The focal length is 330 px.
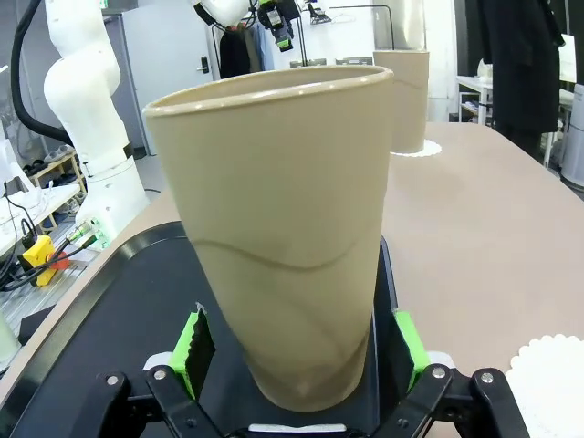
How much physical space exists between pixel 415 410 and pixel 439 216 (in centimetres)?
27.1

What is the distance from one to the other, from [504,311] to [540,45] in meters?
1.820

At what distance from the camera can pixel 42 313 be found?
437 millimetres

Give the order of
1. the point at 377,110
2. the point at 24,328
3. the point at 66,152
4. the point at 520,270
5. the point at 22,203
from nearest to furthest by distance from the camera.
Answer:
1. the point at 377,110
2. the point at 520,270
3. the point at 24,328
4. the point at 22,203
5. the point at 66,152

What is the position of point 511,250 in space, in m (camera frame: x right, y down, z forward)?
(0.191, 0.021, 0.252)

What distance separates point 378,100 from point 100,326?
0.260 meters

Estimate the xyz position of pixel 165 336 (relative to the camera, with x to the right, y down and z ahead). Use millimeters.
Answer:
(-94, 78, 216)

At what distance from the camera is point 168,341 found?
0.211m

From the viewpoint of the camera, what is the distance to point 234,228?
3.63 inches

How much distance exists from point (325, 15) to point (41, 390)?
3.785 meters

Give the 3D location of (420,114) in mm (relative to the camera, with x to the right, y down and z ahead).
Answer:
(182, -167, 448)

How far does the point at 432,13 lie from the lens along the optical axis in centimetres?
296.9

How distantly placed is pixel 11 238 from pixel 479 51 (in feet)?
13.577

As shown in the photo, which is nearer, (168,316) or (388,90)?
(388,90)

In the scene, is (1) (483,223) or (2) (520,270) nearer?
(2) (520,270)

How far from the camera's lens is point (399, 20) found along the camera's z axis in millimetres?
3035

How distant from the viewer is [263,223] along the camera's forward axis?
0.294 ft

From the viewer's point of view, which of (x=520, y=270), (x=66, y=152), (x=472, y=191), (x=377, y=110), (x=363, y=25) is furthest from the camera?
(x=363, y=25)

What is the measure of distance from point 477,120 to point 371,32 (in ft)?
5.153

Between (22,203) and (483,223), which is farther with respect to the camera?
(22,203)

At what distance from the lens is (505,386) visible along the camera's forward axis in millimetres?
78

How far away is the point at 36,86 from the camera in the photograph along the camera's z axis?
2187mm

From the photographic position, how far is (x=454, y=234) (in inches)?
11.25
